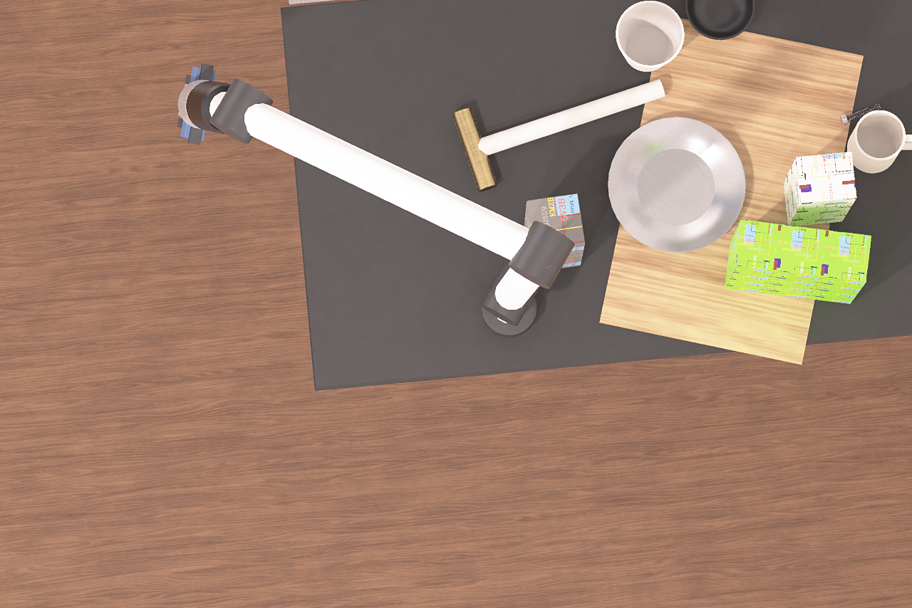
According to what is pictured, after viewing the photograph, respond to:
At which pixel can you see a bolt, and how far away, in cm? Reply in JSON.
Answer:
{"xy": [858, 114], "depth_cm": 525.1}

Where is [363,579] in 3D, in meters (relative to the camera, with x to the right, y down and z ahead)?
(-0.145, 0.429, 6.097)

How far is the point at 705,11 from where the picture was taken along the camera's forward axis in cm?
527.8

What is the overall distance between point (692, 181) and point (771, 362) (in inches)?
37.32

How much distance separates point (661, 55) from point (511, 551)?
1117 millimetres

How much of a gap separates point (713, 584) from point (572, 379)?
1.273 feet

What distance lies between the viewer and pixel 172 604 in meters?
6.093

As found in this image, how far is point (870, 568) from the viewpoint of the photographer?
609.8cm

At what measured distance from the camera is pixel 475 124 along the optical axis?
524.1 centimetres

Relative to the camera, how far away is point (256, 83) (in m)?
6.203

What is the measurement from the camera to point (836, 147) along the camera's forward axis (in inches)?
206.94

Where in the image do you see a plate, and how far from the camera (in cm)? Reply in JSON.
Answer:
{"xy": [676, 184], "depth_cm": 524.6}

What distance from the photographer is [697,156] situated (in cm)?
525.1

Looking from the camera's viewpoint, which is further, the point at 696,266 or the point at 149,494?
the point at 149,494

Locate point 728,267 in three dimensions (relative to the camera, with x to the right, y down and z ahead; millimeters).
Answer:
(361, -49, 5199)

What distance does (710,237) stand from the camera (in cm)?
522.1

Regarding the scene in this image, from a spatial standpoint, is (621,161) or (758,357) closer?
(621,161)

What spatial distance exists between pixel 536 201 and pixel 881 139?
0.520 metres
